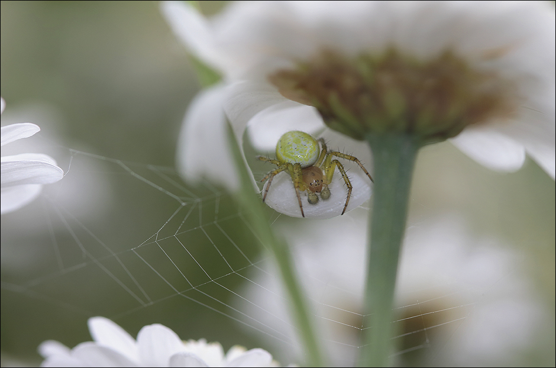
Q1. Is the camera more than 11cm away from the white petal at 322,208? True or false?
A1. false

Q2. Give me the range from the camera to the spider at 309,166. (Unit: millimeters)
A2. 75

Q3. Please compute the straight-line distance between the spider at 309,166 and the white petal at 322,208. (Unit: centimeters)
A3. 0.5

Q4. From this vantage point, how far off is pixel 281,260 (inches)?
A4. 2.9

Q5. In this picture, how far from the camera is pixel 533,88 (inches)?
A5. 3.0

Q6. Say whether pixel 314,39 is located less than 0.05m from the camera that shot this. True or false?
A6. false

